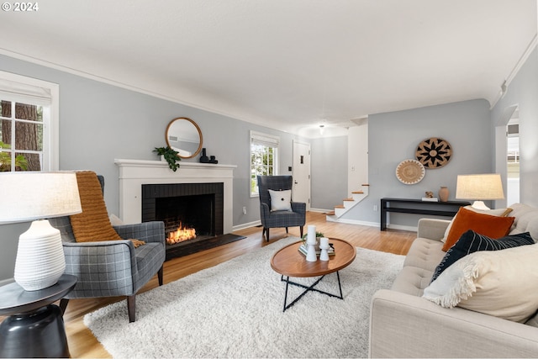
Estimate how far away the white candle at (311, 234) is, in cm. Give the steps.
Opposite edges: (311, 224), (311, 243)
True span ≈ 17.0 cm
Span in pixels = 243 − 224 = 19 px
Focal length ≈ 240 px
Depth = focal length × true span / span in pixels = 240 × 17.0 / 19 = 214.7 cm
